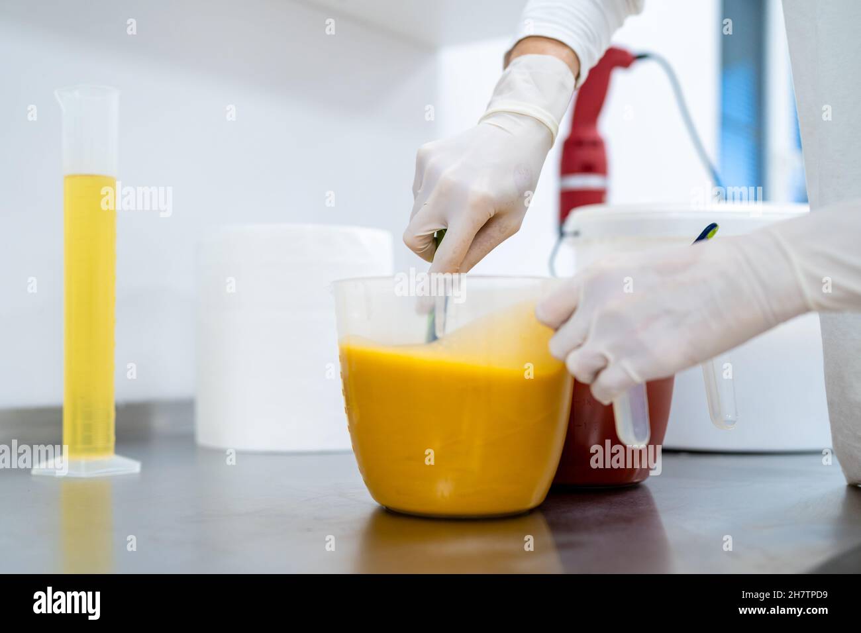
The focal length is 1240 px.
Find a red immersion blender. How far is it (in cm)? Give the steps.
Pixel: (585, 409)
Edge pixels: (599, 61), (608, 485)
Span in the image = √((608 − 599)² + (485 − 61)²) = 424 px
True span ≈ 36.0 cm
Depth = focal length × true span / span in the image = 1240 × 36.0 / 424 = 105.3 cm
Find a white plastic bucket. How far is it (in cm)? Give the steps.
Pixel: (755, 363)
Edge pixels: (626, 206), (809, 449)
Span in the image = √((809 − 626)² + (449 − 206)²) = 304 px
True span ≈ 31.1 cm
Depth = focal length × true span / span in the image = 1240 × 31.1 / 304 = 126.9 cm
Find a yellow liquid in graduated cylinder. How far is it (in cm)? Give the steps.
Pixel: (89, 317)
Edge pixels: (89, 175), (89, 457)
Span in the image = 457 − 175 = 282 px
True span ≈ 25.6 cm
Depth = focal length × true span / span in the image = 1240 × 25.6 / 282 = 112.6 cm
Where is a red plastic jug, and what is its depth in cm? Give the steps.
Pixel: (603, 430)
Edge pixels: (553, 480), (674, 379)
Span in the image = √((674 − 553)² + (480 − 379)²) = 158 px
True span ≈ 13.0 cm
Depth = focal length × true span / span in the image = 1240 × 13.0 / 158 = 102.0 cm
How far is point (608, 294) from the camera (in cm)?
87.9
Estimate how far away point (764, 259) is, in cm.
86.4
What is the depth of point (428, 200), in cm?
107.1
